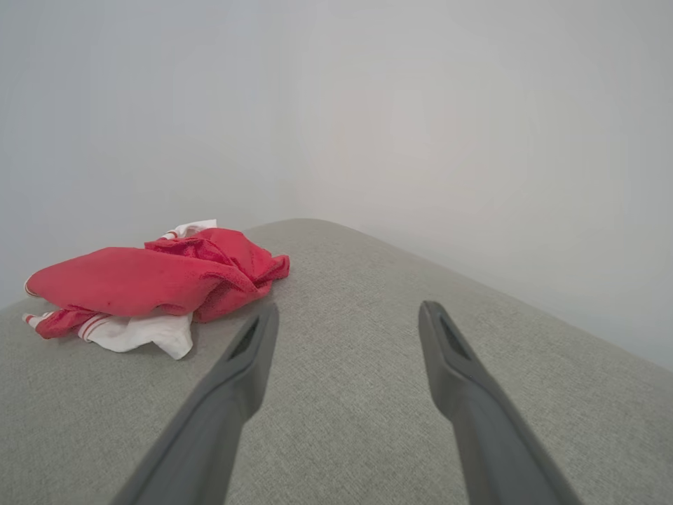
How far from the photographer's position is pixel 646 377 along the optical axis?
0.846 ft

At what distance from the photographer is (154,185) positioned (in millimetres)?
857

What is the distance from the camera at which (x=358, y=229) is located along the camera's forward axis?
766 mm

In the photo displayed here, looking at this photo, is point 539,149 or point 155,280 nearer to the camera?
point 155,280

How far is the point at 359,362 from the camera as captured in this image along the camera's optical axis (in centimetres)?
27.4

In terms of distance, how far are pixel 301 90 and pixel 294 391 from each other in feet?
2.322

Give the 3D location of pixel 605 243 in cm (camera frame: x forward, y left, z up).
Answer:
(42.4, -33.4, 1.2)

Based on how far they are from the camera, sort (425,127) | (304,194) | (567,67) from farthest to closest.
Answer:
(304,194) > (425,127) > (567,67)

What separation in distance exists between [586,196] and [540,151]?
81 mm

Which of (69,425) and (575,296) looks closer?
(69,425)

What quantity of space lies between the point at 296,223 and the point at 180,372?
379 millimetres

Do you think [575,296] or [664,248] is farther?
[575,296]

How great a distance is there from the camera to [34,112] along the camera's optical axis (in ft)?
2.246

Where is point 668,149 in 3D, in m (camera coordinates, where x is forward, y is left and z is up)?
(0.357, -0.348, 0.109)

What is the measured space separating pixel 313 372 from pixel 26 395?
23.6cm

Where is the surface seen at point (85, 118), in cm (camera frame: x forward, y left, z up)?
(73.7, 51.9, 27.8)

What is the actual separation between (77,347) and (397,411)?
0.296 metres

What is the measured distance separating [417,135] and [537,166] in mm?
198

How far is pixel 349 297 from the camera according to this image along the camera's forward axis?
0.365 meters

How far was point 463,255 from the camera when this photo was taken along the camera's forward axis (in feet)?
1.904

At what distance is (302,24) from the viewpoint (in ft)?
2.386

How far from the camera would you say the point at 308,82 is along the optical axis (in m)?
0.766

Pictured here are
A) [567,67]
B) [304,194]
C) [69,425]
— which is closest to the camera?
[69,425]
